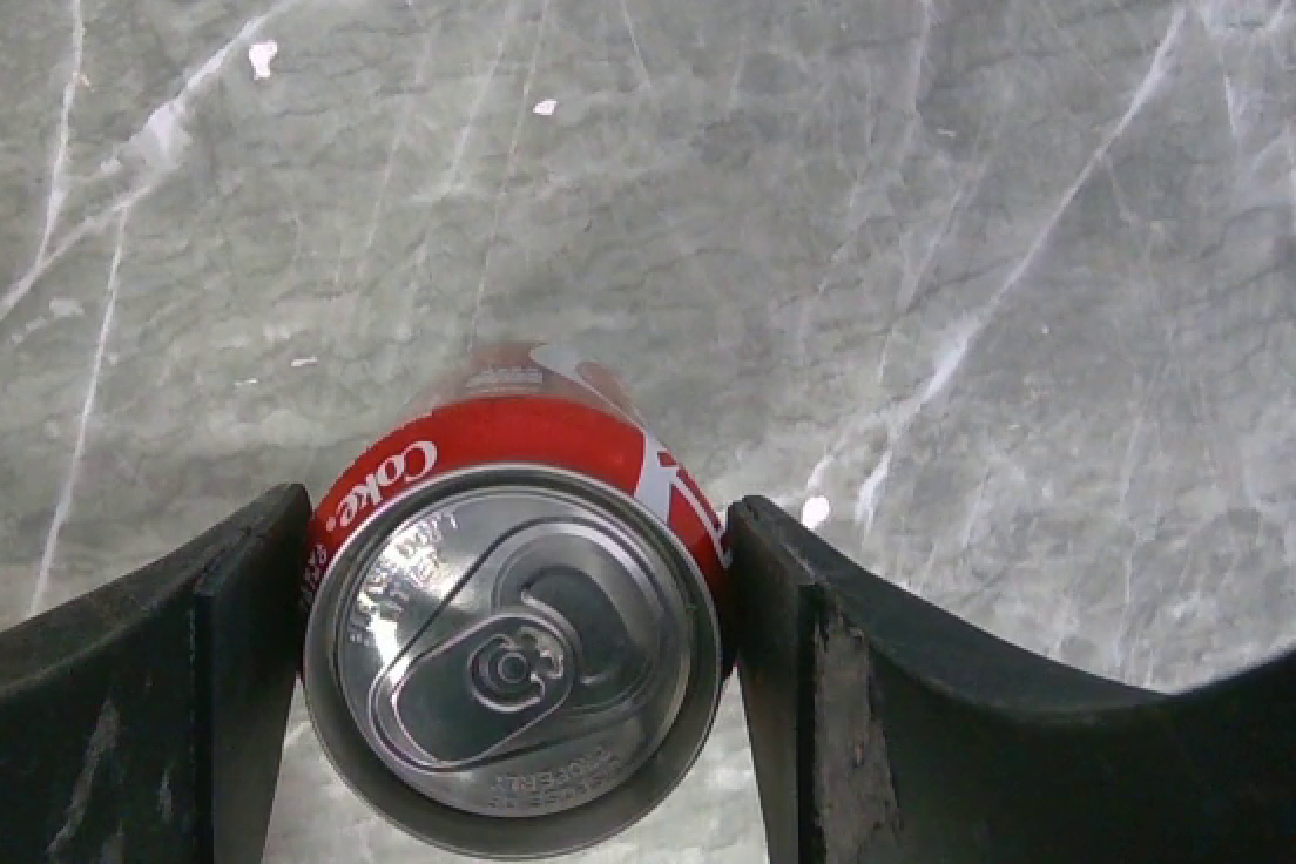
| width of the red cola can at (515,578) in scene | 6.0 cm |
